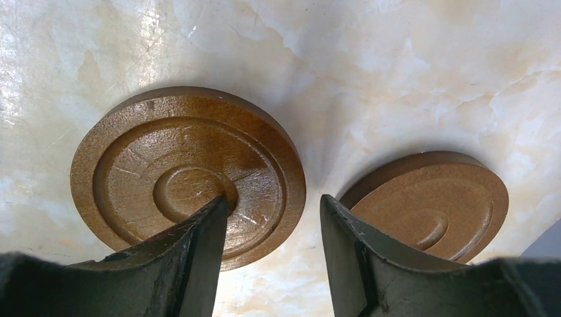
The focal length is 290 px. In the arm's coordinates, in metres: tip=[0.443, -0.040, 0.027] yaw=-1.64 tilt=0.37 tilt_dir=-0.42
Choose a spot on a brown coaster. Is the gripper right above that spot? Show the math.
Brown coaster: pixel (186, 145)
Spot straight below the gripper: (273, 199)
Gap right in the picture: about -0.038 m
Gap up in the picture: about 0.033 m
Picture right, in the arm's axes = (cos(yaw), sin(yaw)) = (cos(-1.64), sin(-1.64)) = (-0.069, -0.998)
Picture up, in the arm's axes = (-sin(yaw), cos(yaw)) = (0.998, -0.069)
Move = gap right * picture right + gap up * picture up = -0.038 * (-0.069, -0.998) + 0.033 * (0.998, -0.069) = (0.036, 0.036) m
Goal = tip + move = (0.443, -0.040) + (0.036, 0.036) = (0.479, -0.004) m
Length of the move = sqrt(0.036^2 + 0.036^2) = 0.051 m
Lined up (within 0.02 m)? 0.051 >= 0.02, so no
